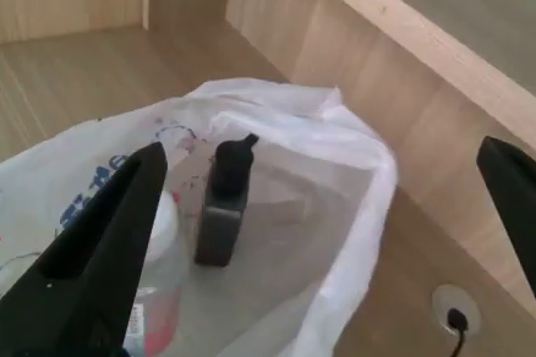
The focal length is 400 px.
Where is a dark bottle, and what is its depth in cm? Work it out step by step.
Location: (223, 206)
Edge pixels: (204, 195), (246, 203)
Apparent size = sqrt((246 - 204)^2 + (203 - 195)^2) = 43 px
Real size ≈ 3.5 cm
Distance = focal length * real size / apparent size = 400 * 3.5 / 43 = 32.6 cm
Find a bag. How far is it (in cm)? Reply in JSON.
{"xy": [327, 150], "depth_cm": 33.4}
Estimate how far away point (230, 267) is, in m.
0.383
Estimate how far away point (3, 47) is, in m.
0.497
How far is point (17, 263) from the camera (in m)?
0.211
